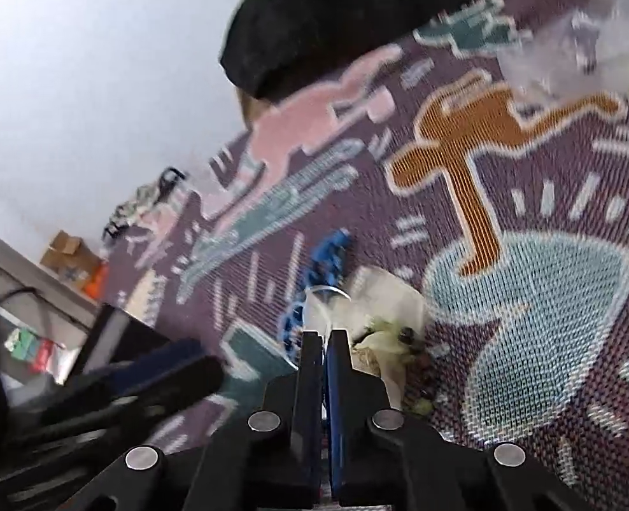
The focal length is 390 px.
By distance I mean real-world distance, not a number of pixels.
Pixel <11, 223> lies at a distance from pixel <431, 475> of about 3128 mm.
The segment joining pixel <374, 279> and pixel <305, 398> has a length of 150 mm.
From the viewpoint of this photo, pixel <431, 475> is 62 mm away.
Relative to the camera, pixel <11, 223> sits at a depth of 2232 mm.
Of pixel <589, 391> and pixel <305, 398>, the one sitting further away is pixel <589, 391>.
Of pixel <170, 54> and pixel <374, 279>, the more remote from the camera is pixel <170, 54>.
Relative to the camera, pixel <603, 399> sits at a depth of 115 mm.
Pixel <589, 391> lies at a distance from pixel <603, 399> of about 8 mm.
